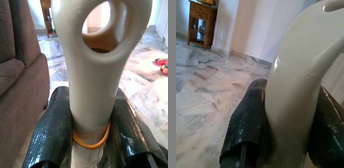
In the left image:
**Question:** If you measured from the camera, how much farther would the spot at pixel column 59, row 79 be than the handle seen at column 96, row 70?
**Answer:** 135.7 centimetres more distance.

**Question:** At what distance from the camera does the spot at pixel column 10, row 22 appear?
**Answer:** About 63.2 centimetres from the camera.

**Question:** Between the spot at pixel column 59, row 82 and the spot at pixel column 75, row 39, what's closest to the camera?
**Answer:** The spot at pixel column 75, row 39, by the look of it.

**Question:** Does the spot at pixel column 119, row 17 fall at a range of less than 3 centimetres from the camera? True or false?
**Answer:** False

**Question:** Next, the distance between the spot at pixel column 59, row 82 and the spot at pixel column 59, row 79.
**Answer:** ~4.8 centimetres

